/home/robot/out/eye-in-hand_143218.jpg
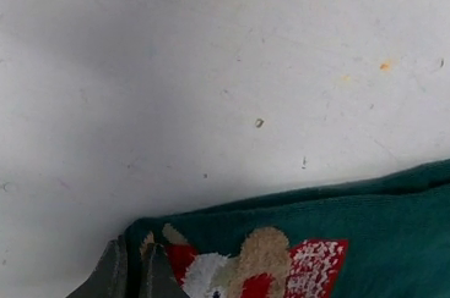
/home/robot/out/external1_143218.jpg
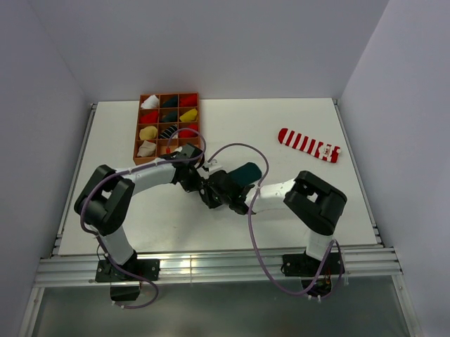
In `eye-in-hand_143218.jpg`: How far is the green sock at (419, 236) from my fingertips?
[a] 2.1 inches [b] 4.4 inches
b
